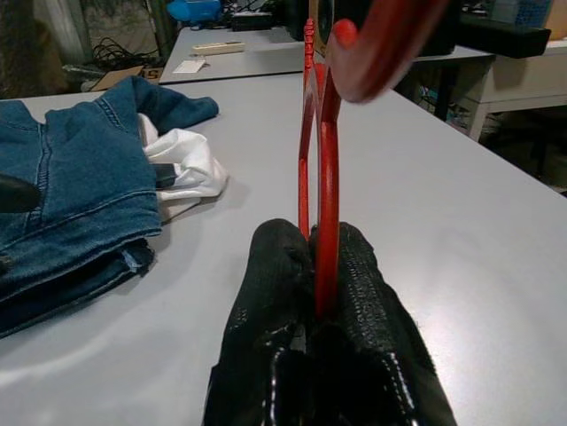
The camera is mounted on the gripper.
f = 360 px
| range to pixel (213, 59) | 0.843 m |
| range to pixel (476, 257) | 0.248 m |
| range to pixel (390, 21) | 0.049 m |
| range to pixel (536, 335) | 0.194 m |
